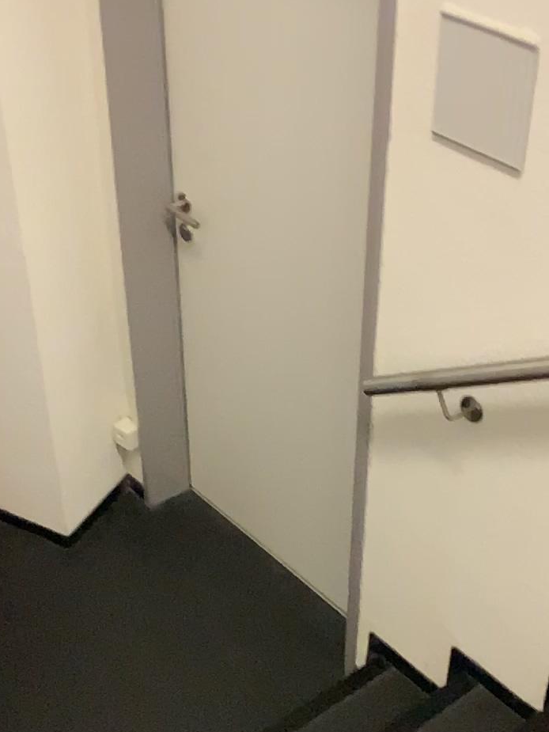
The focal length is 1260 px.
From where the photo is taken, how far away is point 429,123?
231cm

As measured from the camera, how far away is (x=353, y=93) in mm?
2684

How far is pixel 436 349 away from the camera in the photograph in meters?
2.56

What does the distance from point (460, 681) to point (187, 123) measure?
4.99 feet

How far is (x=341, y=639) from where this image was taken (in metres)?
3.20

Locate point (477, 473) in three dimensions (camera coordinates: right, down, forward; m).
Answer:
(0.42, 0.22, 2.60)

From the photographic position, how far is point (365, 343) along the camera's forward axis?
2767 millimetres

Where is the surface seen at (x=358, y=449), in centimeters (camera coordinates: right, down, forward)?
(19, 19, 287)

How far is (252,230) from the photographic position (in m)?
3.18

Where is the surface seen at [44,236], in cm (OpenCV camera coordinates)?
(-58, -32, 321)

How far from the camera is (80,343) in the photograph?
3.54 m

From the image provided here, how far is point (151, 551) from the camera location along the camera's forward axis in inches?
147

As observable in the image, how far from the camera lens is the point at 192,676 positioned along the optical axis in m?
3.32
